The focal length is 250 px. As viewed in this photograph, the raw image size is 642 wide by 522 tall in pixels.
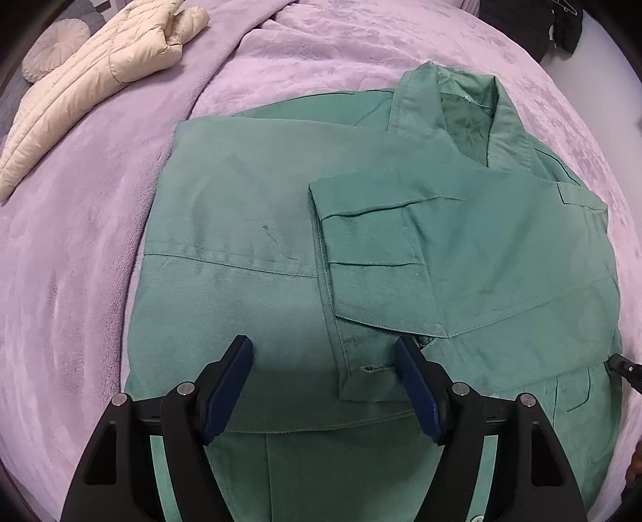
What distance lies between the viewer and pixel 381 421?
114 millimetres

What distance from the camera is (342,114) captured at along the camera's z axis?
0.161 meters

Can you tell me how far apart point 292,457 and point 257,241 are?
11.9 centimetres

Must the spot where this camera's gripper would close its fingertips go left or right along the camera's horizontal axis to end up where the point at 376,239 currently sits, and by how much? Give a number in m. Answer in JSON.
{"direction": "right", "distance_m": 0.031}

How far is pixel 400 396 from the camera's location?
115 millimetres

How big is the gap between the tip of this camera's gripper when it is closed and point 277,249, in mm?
54

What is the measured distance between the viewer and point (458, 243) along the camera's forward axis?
147 mm

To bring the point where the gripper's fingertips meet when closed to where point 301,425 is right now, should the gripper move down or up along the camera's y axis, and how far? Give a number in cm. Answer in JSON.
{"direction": "down", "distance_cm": 4.2}

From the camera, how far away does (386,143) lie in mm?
154

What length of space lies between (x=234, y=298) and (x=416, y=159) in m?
0.146

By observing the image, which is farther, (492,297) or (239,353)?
(492,297)

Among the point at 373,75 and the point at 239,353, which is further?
the point at 373,75

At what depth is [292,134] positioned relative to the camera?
0.500 feet

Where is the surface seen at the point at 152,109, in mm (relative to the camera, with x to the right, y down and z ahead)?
(-156, -151, 149)

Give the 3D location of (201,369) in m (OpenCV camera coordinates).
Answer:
(-0.063, 0.049, 0.111)

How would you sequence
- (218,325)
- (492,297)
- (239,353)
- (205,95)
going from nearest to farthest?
(239,353) → (218,325) → (492,297) → (205,95)

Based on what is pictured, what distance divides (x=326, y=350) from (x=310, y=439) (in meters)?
0.050

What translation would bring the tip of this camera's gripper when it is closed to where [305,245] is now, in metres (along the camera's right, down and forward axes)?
(-0.009, -0.050, 0.003)

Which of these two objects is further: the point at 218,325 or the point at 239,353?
the point at 218,325

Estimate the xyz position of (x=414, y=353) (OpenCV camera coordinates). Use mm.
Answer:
(39, 35, 99)

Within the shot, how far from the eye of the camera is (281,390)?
0.114 metres

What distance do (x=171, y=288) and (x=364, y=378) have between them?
112 millimetres

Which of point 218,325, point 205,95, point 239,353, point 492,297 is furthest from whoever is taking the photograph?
point 205,95

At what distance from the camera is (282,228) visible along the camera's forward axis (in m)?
0.135

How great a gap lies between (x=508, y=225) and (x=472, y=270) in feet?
0.198

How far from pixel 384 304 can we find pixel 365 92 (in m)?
0.178

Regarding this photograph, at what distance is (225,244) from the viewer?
128 millimetres
